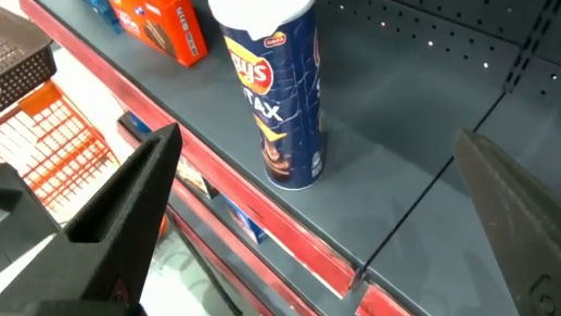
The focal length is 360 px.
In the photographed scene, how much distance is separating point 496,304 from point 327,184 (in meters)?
0.181

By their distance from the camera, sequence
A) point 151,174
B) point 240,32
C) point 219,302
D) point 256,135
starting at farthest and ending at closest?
point 219,302 → point 256,135 → point 240,32 → point 151,174

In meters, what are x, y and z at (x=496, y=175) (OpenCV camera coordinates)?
(0.057, 0.005, 0.093)

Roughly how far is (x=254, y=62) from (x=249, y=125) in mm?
198

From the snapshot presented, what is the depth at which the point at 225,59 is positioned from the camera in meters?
0.510

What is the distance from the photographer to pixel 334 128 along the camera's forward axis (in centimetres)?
41.7

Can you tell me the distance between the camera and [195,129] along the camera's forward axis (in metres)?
0.444

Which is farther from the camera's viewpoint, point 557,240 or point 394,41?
point 394,41

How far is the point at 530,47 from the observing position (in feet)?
1.263

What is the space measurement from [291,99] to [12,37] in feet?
2.725

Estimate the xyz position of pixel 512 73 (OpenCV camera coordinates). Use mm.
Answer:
(278, -102, 416)

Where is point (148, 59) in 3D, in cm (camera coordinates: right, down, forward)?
(-19.6, -14.8, 53.7)

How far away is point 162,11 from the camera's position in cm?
44.6

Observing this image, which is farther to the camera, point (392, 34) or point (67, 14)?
point (67, 14)

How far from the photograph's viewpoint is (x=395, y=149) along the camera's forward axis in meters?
0.392

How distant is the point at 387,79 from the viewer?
1.477 feet

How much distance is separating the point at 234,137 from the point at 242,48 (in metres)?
0.204

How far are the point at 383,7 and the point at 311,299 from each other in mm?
531

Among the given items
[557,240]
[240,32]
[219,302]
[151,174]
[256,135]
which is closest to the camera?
[557,240]

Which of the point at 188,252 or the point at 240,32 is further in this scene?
the point at 188,252

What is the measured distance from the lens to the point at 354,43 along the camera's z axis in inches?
19.39

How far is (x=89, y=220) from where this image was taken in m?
0.084

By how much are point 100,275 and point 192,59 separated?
1.538 feet
